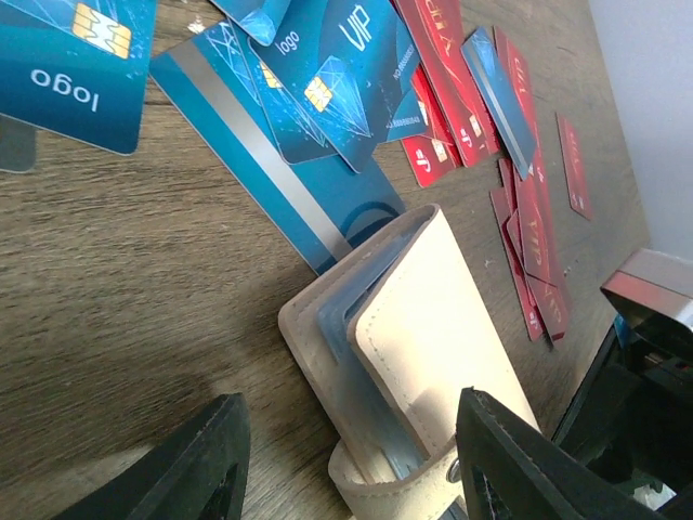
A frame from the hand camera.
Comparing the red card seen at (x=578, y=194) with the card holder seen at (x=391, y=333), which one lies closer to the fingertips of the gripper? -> the card holder
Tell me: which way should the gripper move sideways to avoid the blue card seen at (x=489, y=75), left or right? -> left
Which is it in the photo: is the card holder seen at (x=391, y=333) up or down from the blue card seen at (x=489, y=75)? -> down
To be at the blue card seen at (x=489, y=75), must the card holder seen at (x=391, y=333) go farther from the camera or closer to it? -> farther
